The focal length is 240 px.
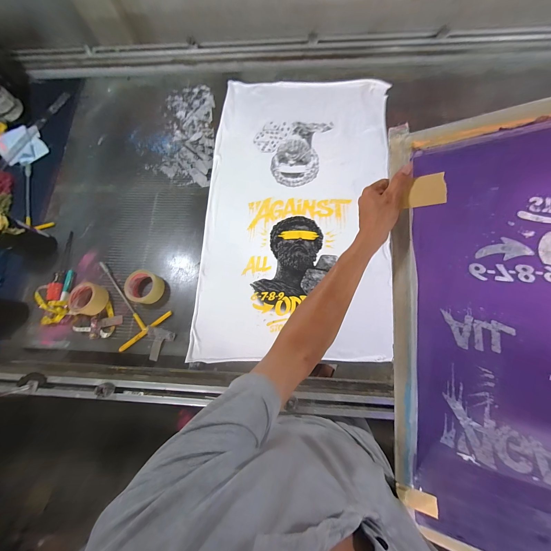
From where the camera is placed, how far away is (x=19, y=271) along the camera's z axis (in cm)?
69.5

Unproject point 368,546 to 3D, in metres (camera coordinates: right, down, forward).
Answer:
(0.085, 0.248, 0.216)

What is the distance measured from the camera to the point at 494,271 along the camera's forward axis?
0.352m

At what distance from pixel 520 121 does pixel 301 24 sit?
1433mm

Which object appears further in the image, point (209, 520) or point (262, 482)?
point (262, 482)

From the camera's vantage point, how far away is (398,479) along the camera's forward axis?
18.15 inches

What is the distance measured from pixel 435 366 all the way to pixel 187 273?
0.657 metres

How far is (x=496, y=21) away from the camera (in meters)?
1.200

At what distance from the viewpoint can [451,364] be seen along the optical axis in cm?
39.8

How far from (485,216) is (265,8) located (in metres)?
1.530

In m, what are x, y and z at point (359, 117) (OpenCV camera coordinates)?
(0.295, -0.553, 0.821)

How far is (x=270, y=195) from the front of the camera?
30.78 inches

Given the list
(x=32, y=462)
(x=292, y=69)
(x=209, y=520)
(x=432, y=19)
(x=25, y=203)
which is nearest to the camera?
(x=209, y=520)

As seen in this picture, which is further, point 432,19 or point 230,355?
point 432,19

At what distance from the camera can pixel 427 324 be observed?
406 mm

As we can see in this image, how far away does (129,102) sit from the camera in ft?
2.941

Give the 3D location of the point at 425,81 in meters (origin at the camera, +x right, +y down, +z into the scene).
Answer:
(0.554, -0.715, 0.868)

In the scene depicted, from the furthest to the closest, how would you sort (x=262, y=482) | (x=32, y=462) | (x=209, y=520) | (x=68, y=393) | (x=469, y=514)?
(x=32, y=462)
(x=68, y=393)
(x=469, y=514)
(x=262, y=482)
(x=209, y=520)

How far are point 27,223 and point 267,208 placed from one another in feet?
2.511

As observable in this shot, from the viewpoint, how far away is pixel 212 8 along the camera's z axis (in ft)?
3.803

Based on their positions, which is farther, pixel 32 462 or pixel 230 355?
pixel 32 462

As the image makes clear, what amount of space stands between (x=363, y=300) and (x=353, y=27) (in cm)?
151.5

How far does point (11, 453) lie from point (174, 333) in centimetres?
105.8
